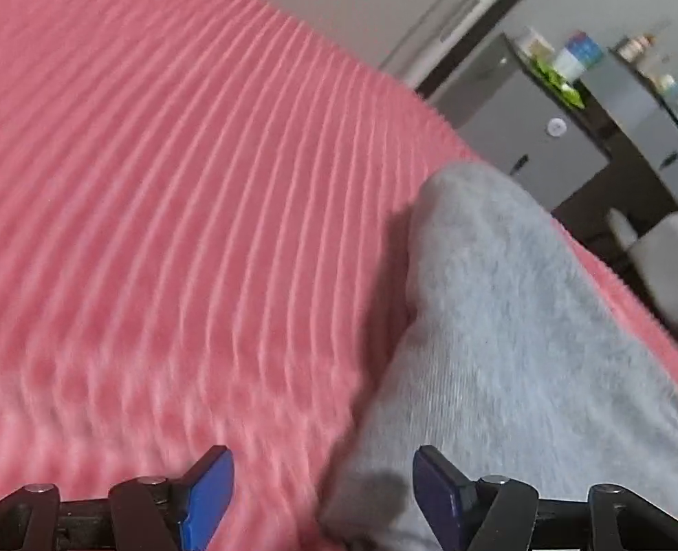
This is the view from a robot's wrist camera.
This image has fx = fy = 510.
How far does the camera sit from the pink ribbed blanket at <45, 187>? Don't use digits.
Eighteen centimetres.
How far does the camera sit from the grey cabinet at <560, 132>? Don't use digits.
One hundred thirty-two centimetres.
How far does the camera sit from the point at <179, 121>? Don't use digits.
Twenty-five centimetres.
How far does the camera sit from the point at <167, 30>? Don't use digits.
Thirty centimetres.
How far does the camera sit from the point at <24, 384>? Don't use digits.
Thirteen centimetres.
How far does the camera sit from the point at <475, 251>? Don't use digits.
Twenty-four centimetres.
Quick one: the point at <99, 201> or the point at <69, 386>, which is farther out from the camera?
The point at <99, 201>.
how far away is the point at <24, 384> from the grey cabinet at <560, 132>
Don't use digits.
One hundred forty-six centimetres.
